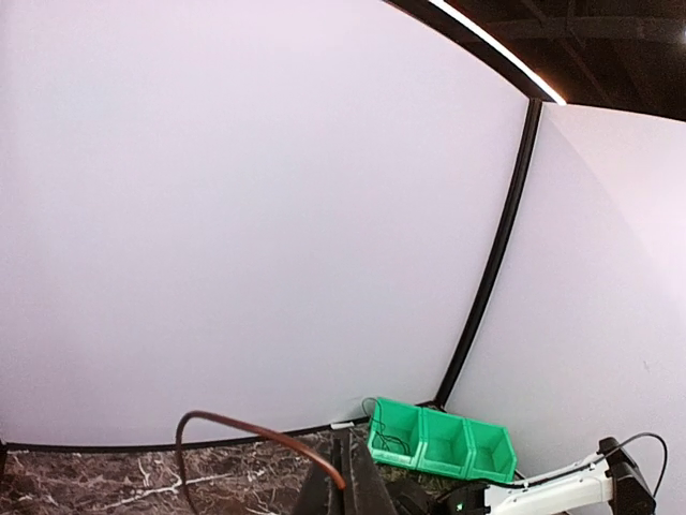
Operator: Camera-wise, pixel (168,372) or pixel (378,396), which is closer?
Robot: Pixel (168,372).
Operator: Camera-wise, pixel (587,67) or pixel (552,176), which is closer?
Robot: Pixel (552,176).
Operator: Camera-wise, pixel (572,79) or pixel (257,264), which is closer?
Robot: Pixel (257,264).
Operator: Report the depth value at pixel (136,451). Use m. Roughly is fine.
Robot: 0.59 metres.
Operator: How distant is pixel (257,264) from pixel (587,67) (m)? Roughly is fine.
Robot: 3.35 metres.
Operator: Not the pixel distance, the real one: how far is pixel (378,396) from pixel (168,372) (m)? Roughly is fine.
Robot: 0.51 metres.
